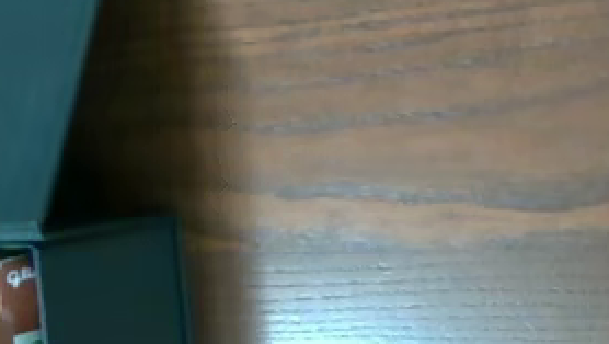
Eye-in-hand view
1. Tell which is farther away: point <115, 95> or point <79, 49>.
point <115, 95>
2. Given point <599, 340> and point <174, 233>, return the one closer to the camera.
point <599, 340>
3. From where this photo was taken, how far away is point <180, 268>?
about 30.0 cm
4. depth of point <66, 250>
about 24.0 cm
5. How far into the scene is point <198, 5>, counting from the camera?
about 29.3 cm
